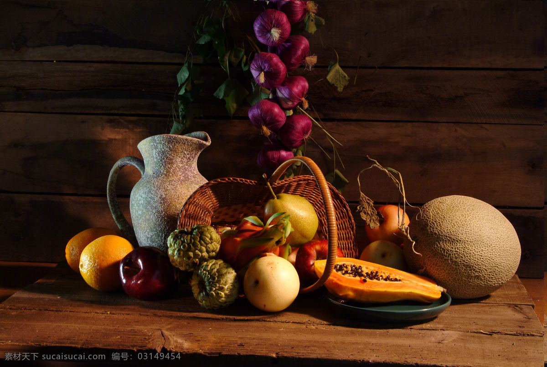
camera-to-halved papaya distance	24.9in
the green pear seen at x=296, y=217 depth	28.5in
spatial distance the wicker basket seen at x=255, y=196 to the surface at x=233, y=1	14.5in
